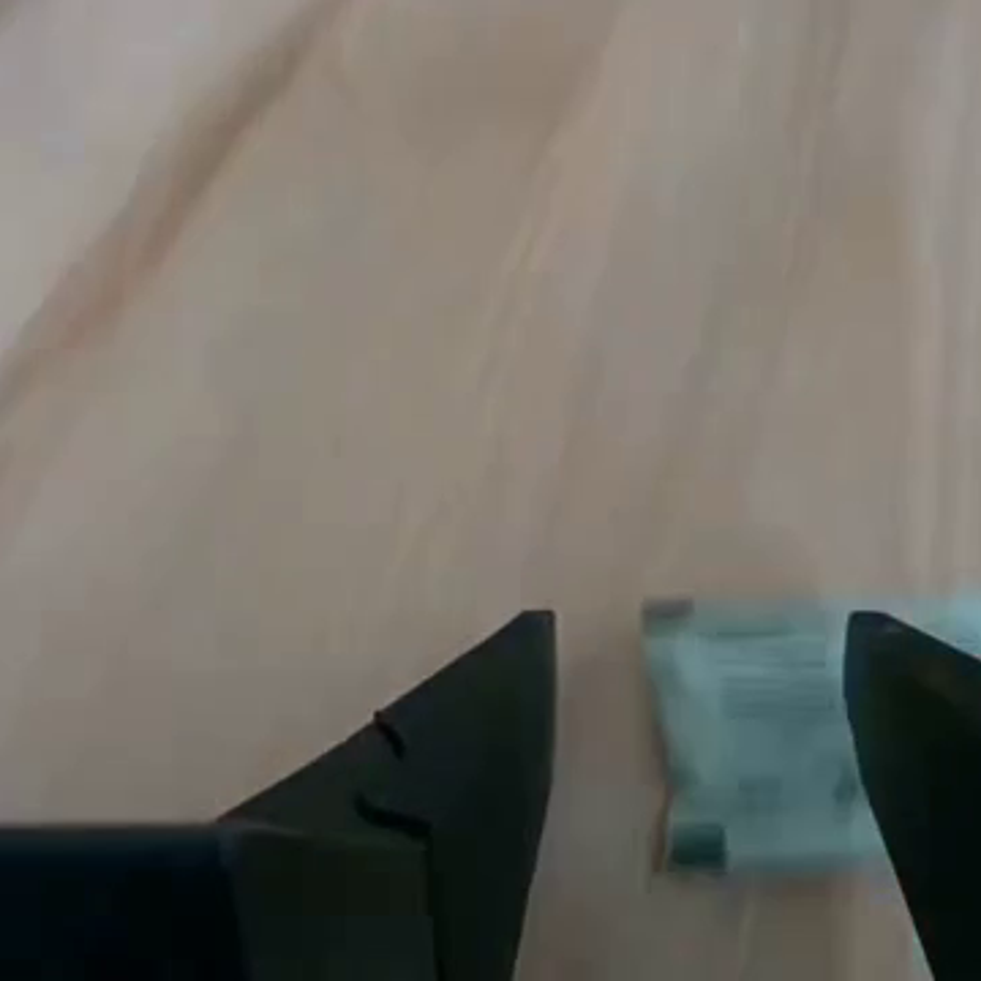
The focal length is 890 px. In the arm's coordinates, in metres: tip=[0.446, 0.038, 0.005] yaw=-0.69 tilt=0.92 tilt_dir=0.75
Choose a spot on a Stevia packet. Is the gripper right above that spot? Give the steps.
Stevia packet: at (786, 734)
Spot straight below the gripper: (681, 676)
Gap right in the picture: about 0.014 m
Gap up in the picture: about -0.007 m
Picture right, in the arm's axes = (cos(yaw), sin(yaw)) = (cos(-0.69), sin(-0.69)) = (0.771, -0.637)
Picture up, in the arm's axes = (-sin(yaw), cos(yaw)) = (0.637, 0.771)
Move = gap right * picture right + gap up * picture up = 0.014 * (0.771, -0.637) + (-0.007) * (0.637, 0.771) = (0.006, -0.014) m
Target = tip + move = (0.446, 0.038) + (0.006, -0.014) = (0.452, 0.024) m
Length of the move = sqrt(0.006^2 + (-0.014)^2) = 0.015 m
Lined up (within 0.02 m)? 0.015 < 0.02, so yes
